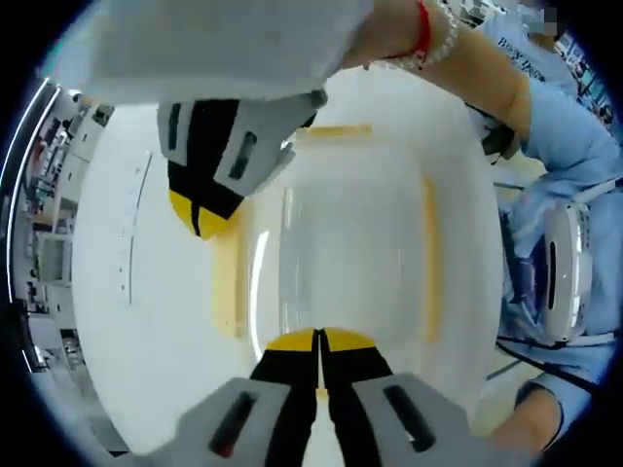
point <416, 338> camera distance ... 17.7 cm
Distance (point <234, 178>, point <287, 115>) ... 4.3 cm
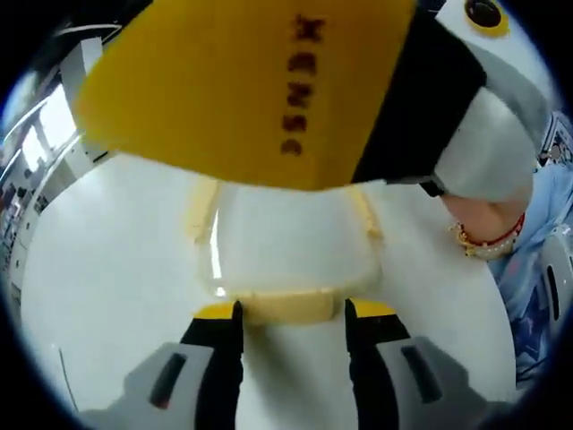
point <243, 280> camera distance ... 16.1 cm
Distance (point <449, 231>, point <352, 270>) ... 16.3 cm
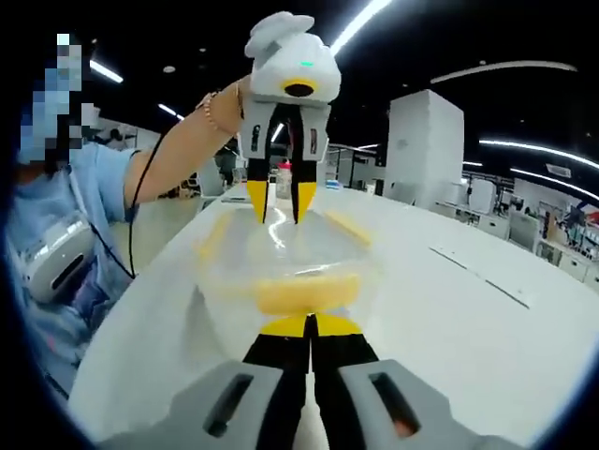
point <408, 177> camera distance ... 290.1 cm
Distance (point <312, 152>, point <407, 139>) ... 347.8 cm
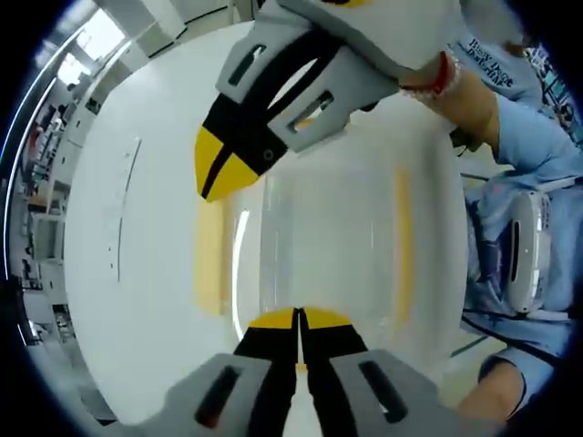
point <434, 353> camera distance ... 15.7 cm
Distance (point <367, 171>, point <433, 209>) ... 9.7 cm
